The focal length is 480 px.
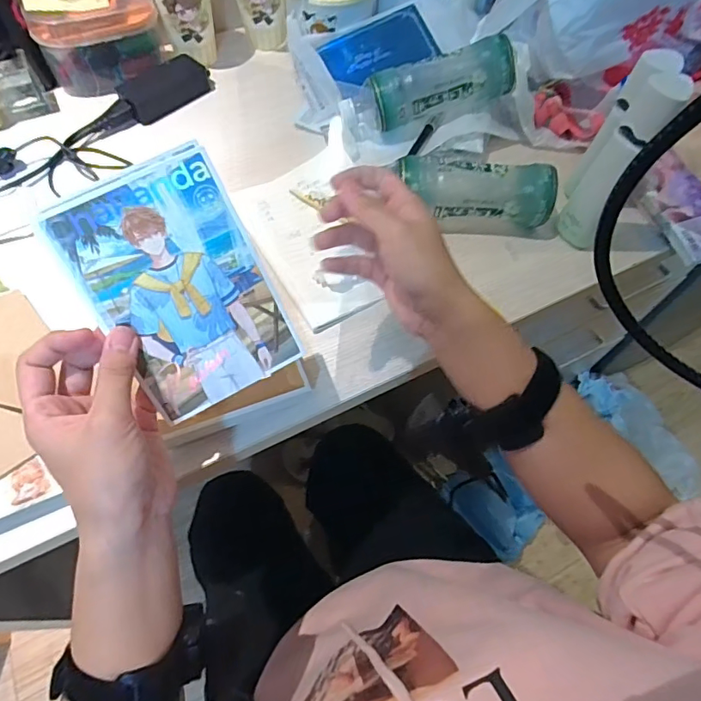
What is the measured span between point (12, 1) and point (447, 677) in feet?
2.56

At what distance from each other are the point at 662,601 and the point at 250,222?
479 millimetres

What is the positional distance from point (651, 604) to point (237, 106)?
67.9cm

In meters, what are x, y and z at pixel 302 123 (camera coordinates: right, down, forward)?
(-0.060, -0.287, 0.610)

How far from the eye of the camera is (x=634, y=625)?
10.47 inches

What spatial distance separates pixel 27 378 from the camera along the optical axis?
27.8cm

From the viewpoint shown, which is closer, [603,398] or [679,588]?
[679,588]

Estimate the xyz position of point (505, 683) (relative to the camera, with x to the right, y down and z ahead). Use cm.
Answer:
(6.9, 14.9, 21.6)

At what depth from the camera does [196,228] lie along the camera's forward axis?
0.29m

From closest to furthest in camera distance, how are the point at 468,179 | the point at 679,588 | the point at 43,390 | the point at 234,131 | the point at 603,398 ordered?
the point at 679,588, the point at 43,390, the point at 468,179, the point at 234,131, the point at 603,398

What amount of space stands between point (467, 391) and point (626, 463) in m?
0.12

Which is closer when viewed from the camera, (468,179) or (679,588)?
(679,588)

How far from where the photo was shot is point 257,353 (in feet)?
1.06

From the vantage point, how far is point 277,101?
64.9 centimetres

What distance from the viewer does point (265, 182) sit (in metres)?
0.56

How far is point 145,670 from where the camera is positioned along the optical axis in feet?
0.91

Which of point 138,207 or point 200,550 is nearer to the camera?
point 138,207

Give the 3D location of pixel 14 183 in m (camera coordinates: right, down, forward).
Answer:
(-0.385, -0.191, 0.553)

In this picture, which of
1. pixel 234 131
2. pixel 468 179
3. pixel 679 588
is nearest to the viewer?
pixel 679 588

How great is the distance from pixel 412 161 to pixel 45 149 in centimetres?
43.6

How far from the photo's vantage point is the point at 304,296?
1.593 feet

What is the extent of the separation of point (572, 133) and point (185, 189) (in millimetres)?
544

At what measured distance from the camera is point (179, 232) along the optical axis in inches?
11.20
